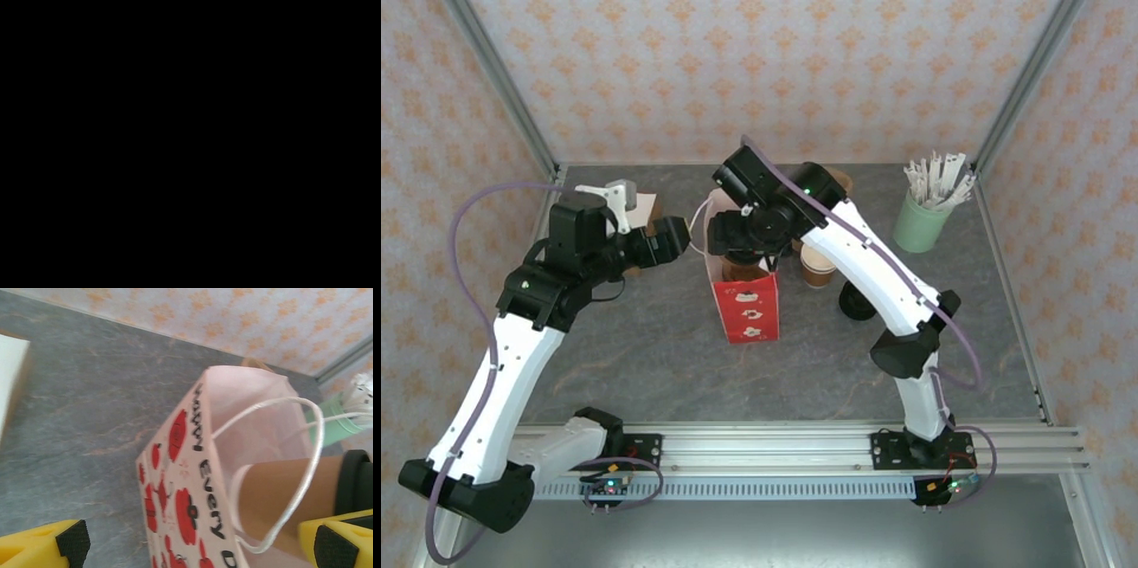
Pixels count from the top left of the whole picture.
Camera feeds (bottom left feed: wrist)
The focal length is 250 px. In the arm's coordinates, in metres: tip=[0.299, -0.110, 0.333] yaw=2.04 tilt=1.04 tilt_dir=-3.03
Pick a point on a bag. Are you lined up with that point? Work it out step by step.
Bag: at (190, 516)
Where the gripper would land, going straight down: (87, 561)
Error right in the picture ~ 0.061 m
Error up in the picture ~ 0.034 m
Picture right, in the arm's axes = (cos(yaw), sin(yaw)) = (cos(2.04), sin(2.04)) = (-0.452, 0.892)
Picture up, in the arm's axes = (-sin(yaw), cos(yaw)) = (-0.892, -0.452)
Move = error right * picture right + error up * picture up = 0.061 * (-0.452, 0.892) + 0.034 * (-0.892, -0.452) = (-0.058, 0.039) m
Goal = tip + move = (0.299, -0.110) + (-0.058, 0.039) = (0.241, -0.071) m
Length of the move = sqrt((-0.058)**2 + 0.039**2) = 0.070 m
Lined up (within 0.02 m)? 0.070 >= 0.02, so no
